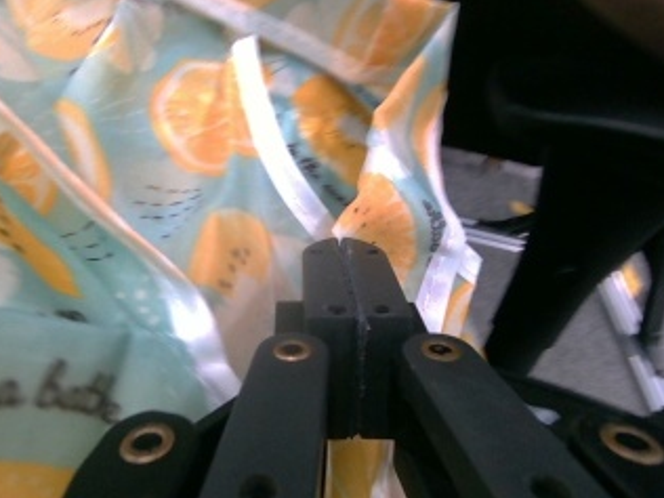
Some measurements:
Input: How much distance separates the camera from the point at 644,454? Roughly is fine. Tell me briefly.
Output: That's 0.06m.
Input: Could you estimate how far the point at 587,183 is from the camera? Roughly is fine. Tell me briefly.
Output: It's roughly 0.32m from the lens.
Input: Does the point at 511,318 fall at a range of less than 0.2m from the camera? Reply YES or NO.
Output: NO.
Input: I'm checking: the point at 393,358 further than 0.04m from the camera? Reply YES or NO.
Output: YES.
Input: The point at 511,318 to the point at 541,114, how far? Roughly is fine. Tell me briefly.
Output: 0.22m
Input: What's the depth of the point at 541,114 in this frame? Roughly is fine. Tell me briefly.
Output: Looks like 0.27m.
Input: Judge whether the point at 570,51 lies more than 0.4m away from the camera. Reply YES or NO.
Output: NO.
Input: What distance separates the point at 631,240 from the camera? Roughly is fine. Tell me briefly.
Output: That's 0.35m.
